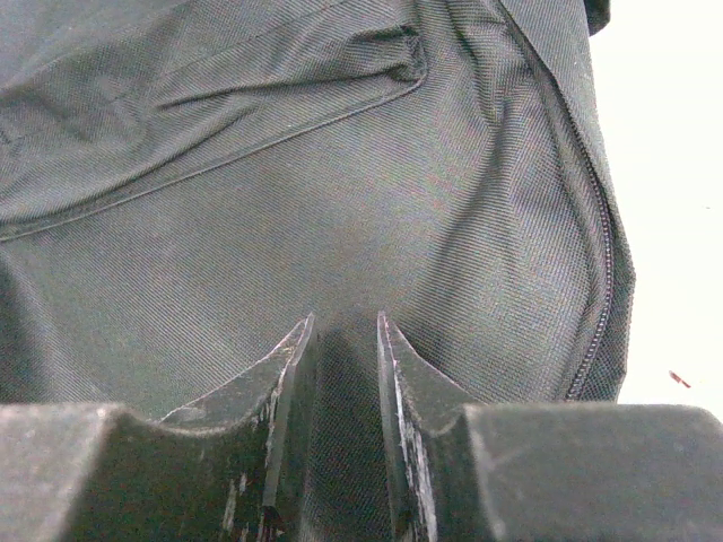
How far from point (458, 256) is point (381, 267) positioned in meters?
0.029

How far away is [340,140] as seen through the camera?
0.598 ft

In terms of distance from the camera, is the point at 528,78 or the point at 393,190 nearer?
the point at 528,78

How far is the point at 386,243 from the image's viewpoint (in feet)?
0.550

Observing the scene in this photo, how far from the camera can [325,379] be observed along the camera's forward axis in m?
0.167

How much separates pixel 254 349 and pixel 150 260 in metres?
0.068

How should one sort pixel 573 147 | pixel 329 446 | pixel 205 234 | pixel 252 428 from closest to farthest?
pixel 252 428 → pixel 573 147 → pixel 329 446 → pixel 205 234

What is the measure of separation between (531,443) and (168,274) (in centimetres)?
18.8

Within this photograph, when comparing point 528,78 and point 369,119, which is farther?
point 369,119

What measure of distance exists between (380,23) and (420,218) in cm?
7.4

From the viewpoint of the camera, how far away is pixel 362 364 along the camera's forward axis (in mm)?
164

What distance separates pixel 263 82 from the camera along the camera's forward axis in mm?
184

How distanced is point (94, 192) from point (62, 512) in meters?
0.204

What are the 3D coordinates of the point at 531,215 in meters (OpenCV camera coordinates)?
(0.055, -0.019, 0.146)

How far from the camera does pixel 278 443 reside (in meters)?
0.089

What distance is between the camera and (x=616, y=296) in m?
0.138

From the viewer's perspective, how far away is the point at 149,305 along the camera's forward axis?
0.195 metres

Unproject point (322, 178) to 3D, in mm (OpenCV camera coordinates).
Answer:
(-17, -39, 182)

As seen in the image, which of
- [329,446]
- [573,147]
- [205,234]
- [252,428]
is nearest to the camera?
[252,428]

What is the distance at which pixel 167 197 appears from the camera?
0.199 m

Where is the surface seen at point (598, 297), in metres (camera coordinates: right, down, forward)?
(0.073, 0.008, 0.137)

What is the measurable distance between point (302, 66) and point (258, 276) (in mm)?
87

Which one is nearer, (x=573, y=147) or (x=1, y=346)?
(x=573, y=147)
